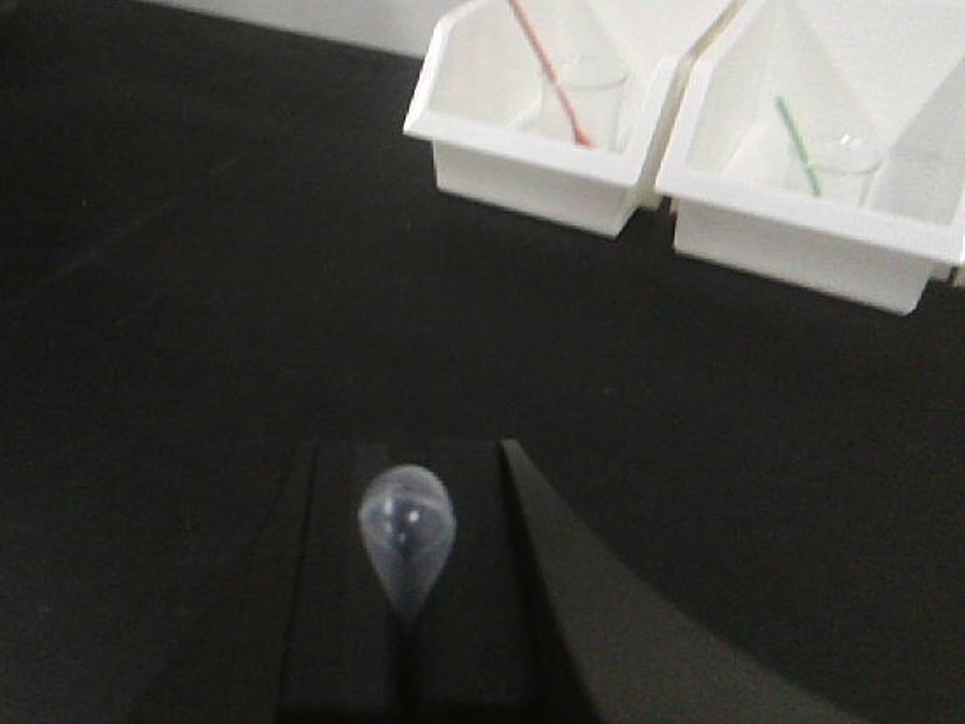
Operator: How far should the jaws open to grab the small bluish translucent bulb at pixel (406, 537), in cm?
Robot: 1.1 cm
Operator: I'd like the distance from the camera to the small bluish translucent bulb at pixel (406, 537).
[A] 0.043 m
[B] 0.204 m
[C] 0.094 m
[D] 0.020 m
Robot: [C] 0.094 m
